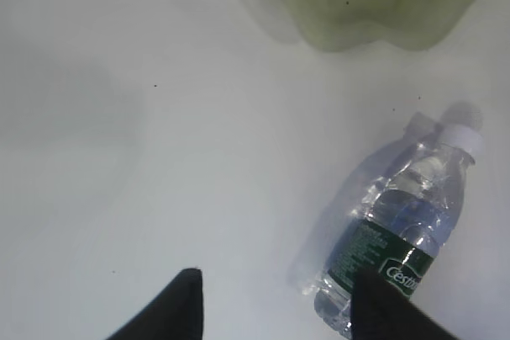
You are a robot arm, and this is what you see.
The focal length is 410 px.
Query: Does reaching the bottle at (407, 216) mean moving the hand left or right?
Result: right
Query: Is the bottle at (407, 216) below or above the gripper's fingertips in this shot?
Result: above
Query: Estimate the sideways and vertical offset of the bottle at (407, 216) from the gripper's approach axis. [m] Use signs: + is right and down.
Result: [0.095, 0.052]
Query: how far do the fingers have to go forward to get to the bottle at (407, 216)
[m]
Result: 0.168
